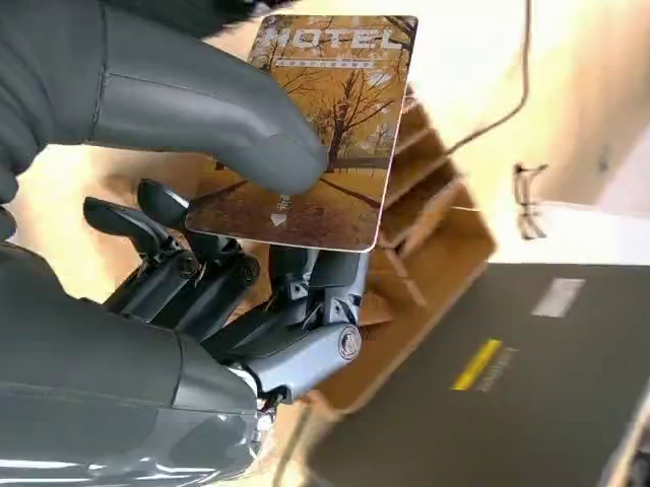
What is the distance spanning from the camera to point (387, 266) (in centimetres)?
30.6

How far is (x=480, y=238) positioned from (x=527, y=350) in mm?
145

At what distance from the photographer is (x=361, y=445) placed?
17.03 inches

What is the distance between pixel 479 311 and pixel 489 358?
8.2cm

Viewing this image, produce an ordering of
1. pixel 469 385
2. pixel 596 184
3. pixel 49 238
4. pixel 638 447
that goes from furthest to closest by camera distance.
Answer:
pixel 638 447 → pixel 596 184 → pixel 469 385 → pixel 49 238

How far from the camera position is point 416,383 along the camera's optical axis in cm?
47.0

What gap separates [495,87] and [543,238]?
0.924 ft

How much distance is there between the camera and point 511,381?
408mm

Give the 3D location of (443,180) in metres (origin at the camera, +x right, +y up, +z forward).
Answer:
(0.094, 0.051, 0.352)

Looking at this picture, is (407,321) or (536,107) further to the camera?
(536,107)

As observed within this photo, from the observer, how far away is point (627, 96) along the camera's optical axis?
95.2cm

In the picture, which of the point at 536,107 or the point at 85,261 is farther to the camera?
the point at 536,107

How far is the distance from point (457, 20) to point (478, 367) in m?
0.358

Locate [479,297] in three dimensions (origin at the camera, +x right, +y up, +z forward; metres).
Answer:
(0.191, -0.067, 0.544)

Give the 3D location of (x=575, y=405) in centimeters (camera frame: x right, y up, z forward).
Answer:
(20.2, -13.1, 35.4)

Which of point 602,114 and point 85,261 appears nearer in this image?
point 85,261

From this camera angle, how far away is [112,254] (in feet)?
0.942

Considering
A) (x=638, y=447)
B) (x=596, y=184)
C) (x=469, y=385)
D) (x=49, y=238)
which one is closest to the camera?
(x=49, y=238)

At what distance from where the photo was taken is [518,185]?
0.667m

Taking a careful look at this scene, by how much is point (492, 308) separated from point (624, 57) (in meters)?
0.706

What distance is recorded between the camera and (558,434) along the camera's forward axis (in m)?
0.340

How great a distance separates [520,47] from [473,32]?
12.6cm

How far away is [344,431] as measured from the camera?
0.460 m
